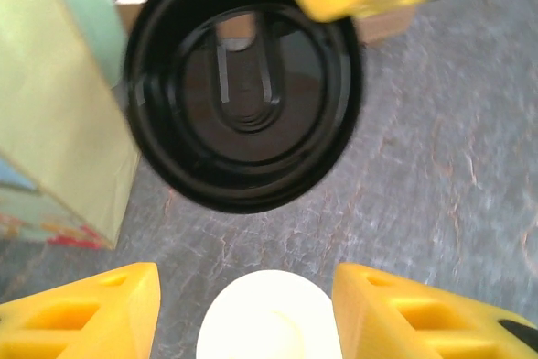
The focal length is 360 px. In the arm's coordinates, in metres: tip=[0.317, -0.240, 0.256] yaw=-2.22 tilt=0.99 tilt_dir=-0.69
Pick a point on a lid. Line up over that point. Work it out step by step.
Lid: pixel (243, 87)
Spot straight below the gripper: (236, 324)
Offset right in the image: about 0.001 m
Offset up in the image: about 0.070 m
Image right, in the arm's axes = (cos(yaw), sin(yaw)) = (cos(-2.22), sin(-2.22)) = (-0.605, -0.797)
Image up, in the arm's axes = (-sin(yaw), cos(yaw)) = (0.797, -0.605)
Move = offset right * image right + offset up * image up = 0.001 * (-0.605, -0.797) + 0.070 * (0.797, -0.605) = (0.055, -0.043) m
Target = tip + move = (0.317, -0.240) + (0.055, -0.043) = (0.372, -0.283) m
Length of the move = sqrt(0.055^2 + (-0.043)^2) = 0.070 m
Already lined up (within 0.02 m)? 0.070 >= 0.02, so no
